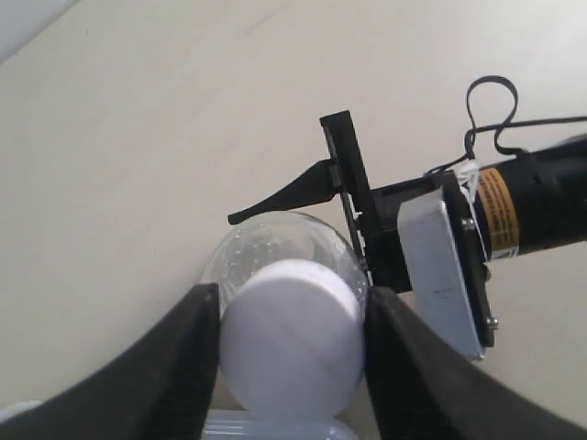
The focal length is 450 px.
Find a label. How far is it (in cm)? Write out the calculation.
Pixel: (492, 190)
Endpoints: (490, 168), (508, 257)
Span in the image = √((508 - 490)² + (257 - 168)²) = 91 px
Actual span ≈ 5.1 cm
Depth = focal length × actual span / span in the image = 450 × 5.1 / 91 = 25.2 cm
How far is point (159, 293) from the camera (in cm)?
32.4
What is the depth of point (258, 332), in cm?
9.1
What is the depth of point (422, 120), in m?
0.37
